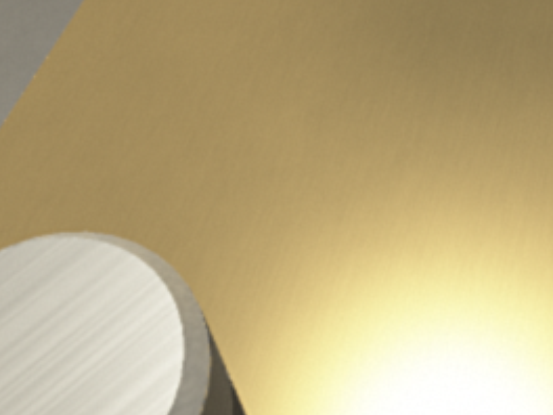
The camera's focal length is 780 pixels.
the camera and the can at (57, 411) less than 8 centimeters apart? True or false?
false
the camera and the point at (432, 378) less than 12 centimeters apart? True or false?
false
the camera and the point at (338, 244) less than 20 centimeters apart? True or false?
false
the camera and the point at (428, 346) less than 40 centimeters apart? True or false?
true
the camera and the point at (57, 15) less than 100 centimeters apart? True or false?
false
the camera and the point at (482, 265) less than 60 centimeters apart? True or false?
true
